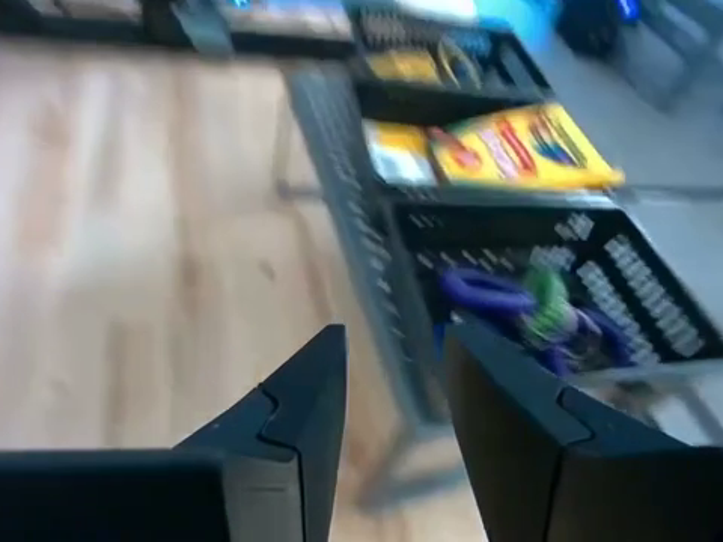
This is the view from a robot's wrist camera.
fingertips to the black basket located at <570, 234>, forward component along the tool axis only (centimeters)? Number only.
18.2
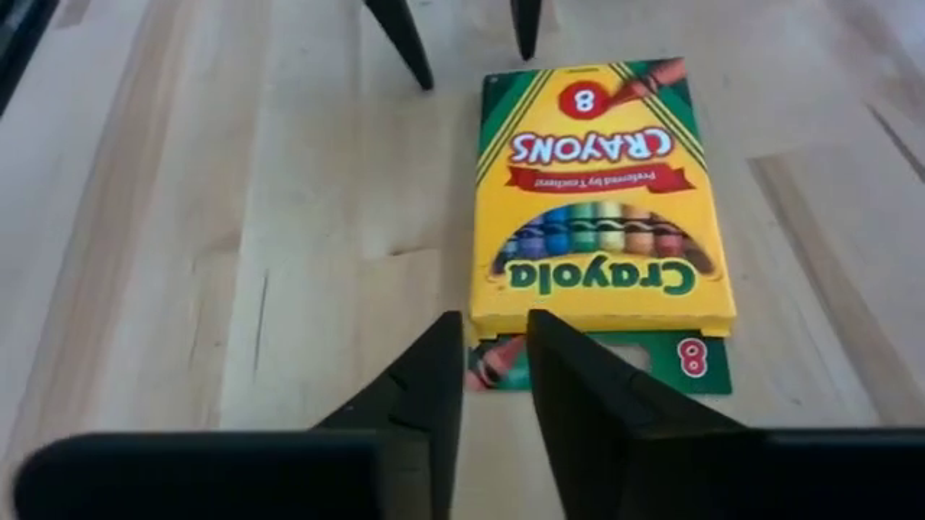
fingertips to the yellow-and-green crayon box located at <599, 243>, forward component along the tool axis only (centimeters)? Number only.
3.1
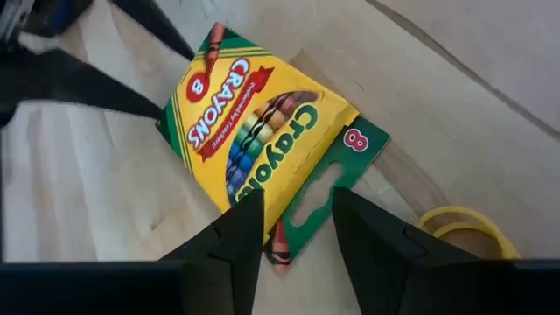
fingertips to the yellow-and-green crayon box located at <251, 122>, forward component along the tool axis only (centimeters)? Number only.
2.2
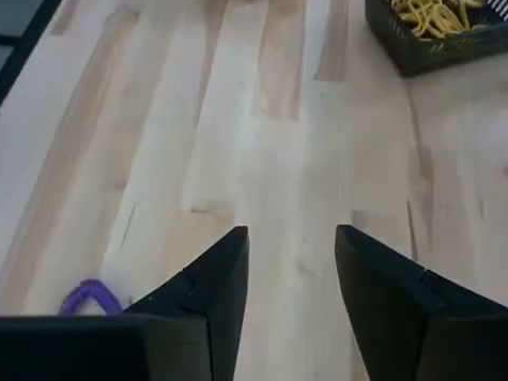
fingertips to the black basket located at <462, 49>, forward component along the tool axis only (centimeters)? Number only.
23.0
